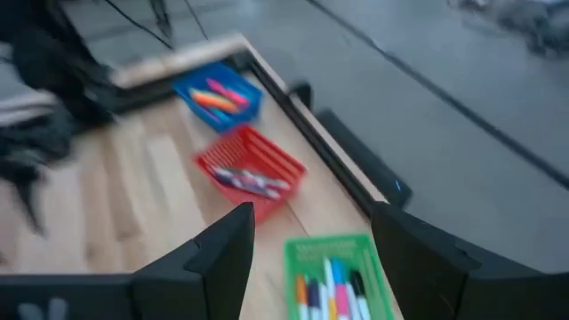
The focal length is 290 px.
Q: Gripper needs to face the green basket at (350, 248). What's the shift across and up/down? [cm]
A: Right by 7.7 centimeters, down by 19.1 centimeters
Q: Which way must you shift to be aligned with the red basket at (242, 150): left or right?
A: Left
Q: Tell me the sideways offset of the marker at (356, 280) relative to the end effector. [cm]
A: Right by 8.4 centimeters
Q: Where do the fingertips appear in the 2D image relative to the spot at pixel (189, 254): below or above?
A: Above
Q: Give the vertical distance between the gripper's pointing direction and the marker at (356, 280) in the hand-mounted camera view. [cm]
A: Down by 22.6 centimeters
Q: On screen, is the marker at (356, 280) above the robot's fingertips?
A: No
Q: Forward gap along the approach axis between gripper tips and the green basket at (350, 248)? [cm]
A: 22.7 centimeters
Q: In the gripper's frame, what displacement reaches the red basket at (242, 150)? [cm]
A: Left by 8.9 centimeters, down by 11.1 centimeters, forward by 40.2 centimeters
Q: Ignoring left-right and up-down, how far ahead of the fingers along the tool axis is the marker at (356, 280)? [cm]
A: 20.5 centimeters
